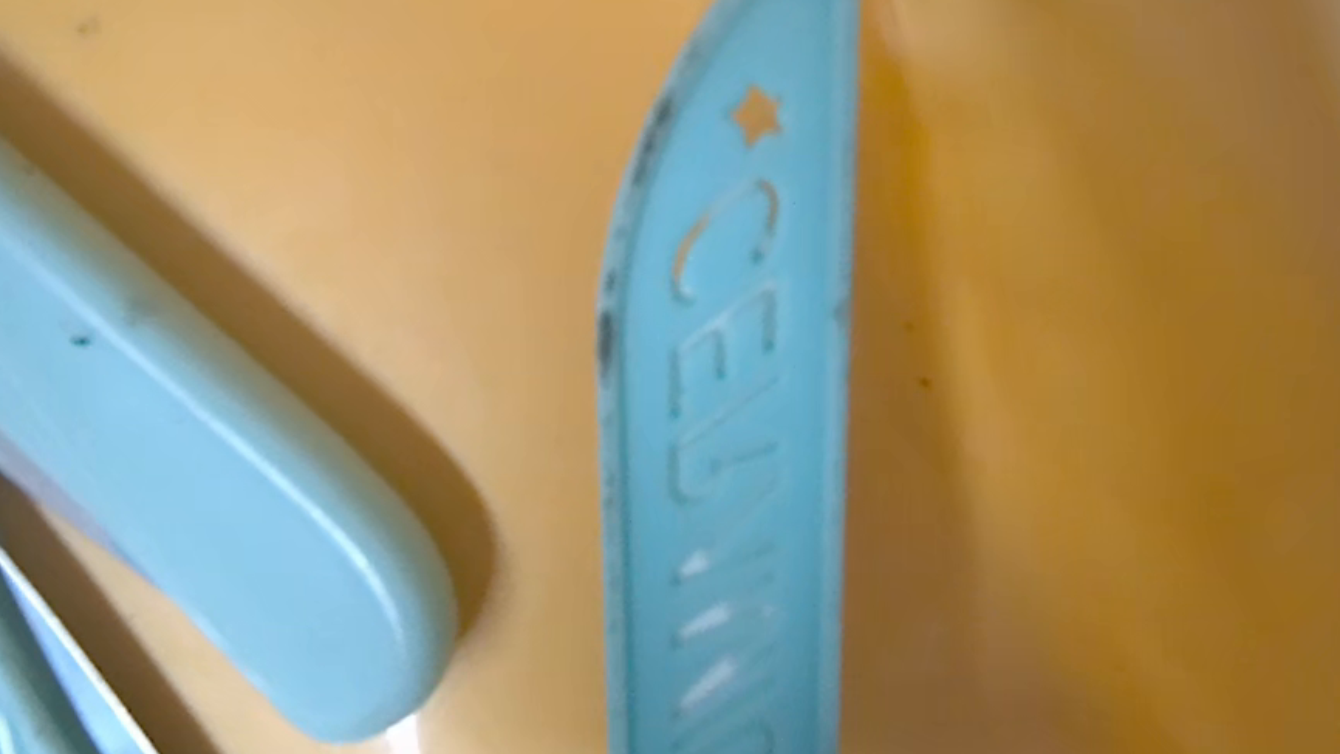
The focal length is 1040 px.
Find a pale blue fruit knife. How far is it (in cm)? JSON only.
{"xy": [684, 366], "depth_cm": 8.0}
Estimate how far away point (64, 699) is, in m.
0.104
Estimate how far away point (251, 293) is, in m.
0.104
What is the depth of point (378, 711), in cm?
10.2
